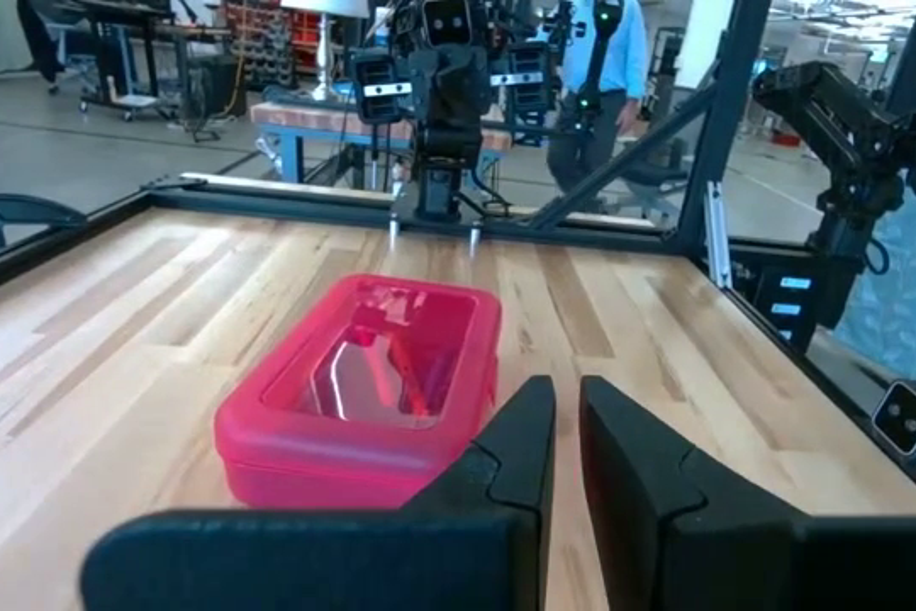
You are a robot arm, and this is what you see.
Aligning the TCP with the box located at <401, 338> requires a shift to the left.
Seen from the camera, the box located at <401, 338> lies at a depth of 45.6 cm.
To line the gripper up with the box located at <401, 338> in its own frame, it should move 11.2 cm to the left and 12.2 cm down.
